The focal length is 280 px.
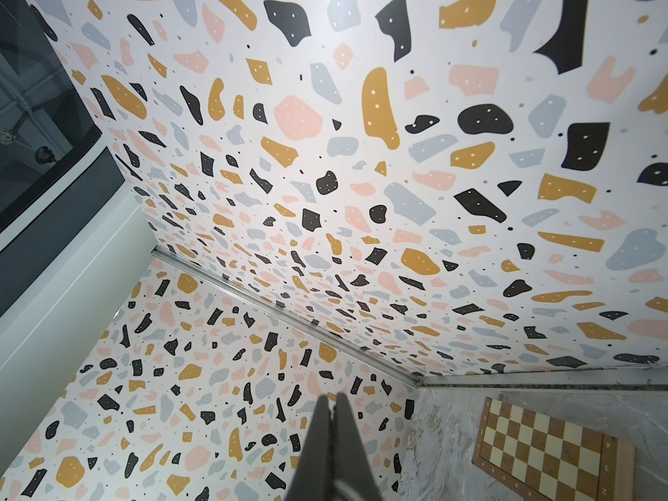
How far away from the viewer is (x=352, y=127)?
0.297 meters

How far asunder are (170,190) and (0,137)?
79.25 inches

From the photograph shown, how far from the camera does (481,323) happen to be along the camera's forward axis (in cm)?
51.1

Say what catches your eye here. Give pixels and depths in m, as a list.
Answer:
- wooden chessboard (545, 451): 0.433 m

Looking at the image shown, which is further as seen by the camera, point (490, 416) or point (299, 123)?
point (490, 416)

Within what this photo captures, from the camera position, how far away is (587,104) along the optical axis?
202 mm

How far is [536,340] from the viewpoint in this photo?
1.568 ft

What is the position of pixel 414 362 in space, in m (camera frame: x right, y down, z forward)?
(0.240, 0.309, 0.839)

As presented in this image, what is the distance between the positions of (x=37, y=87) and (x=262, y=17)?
2.436 metres

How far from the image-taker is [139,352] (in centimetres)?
82.0

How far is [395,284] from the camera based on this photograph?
526 mm

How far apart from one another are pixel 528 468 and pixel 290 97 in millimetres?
608

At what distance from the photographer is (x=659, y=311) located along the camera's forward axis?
0.323 m

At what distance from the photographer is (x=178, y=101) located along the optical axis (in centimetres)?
37.8

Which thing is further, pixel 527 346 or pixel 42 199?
pixel 42 199

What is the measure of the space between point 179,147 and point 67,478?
834 mm

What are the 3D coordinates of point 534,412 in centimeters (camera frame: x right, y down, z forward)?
(33.7, 25.4, 47.6)

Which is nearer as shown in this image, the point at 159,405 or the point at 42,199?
the point at 159,405
